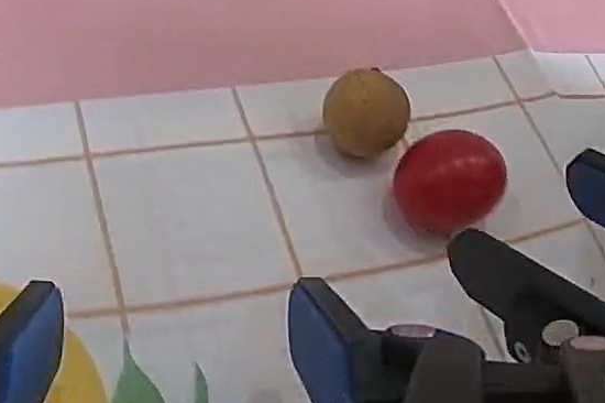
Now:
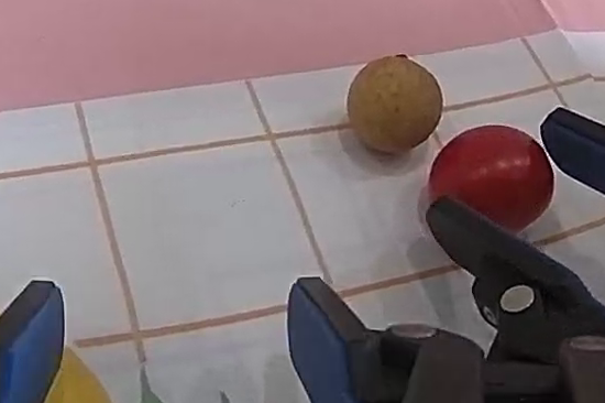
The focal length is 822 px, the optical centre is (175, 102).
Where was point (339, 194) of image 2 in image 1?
[312, 192]
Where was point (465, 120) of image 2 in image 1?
[430, 128]
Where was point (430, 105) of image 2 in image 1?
[397, 113]
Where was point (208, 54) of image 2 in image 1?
[198, 62]
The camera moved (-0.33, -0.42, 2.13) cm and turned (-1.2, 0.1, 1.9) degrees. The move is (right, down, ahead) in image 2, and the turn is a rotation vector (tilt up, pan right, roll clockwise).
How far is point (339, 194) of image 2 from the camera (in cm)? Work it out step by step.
Match in image 1: (312, 192)
Lens distortion: small
Without the rotation = (312, 192) rotated by (1.2, -0.1, -1.9) degrees = (313, 170)
Shift in x = 313 − 339 = -26 px
Pixels from centre = 313 − 175 = 138 px
Depth = (focal length × move right − pixels from centre × move ahead) ÷ shift = (822 × (-0.33) − 138 × 2.13) ÷ (-26) = (-271.26 − 293.94) ÷ (-26) = -565.2 ÷ (-26) = 21.7 cm
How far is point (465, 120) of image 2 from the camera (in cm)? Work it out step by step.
Match in image 1: (430, 128)
Lens distortion: too large to triangulate
Depth ≈ 22.8 cm
